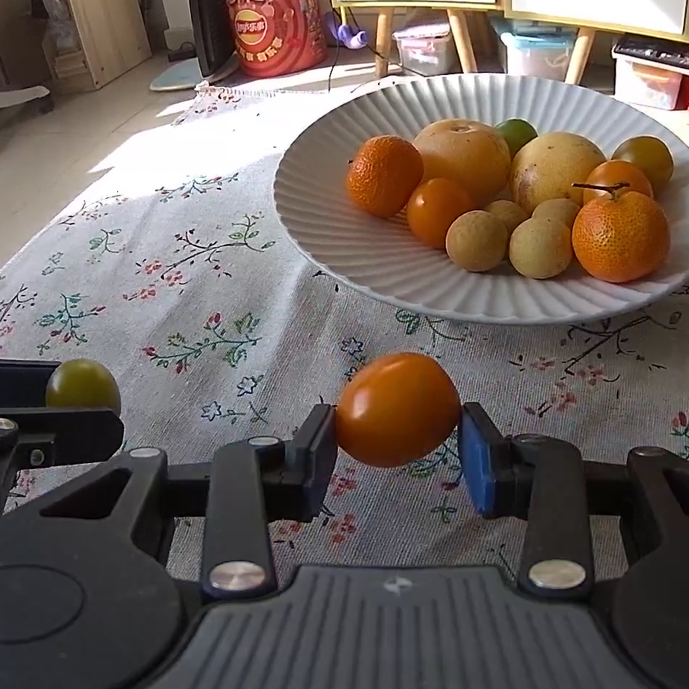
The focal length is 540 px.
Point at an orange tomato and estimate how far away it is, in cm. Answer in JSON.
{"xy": [398, 406], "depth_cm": 12.3}
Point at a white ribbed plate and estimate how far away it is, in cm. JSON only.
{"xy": [365, 252], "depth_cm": 22.2}
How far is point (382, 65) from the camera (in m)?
1.198
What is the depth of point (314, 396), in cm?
20.2
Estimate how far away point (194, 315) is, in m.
0.235
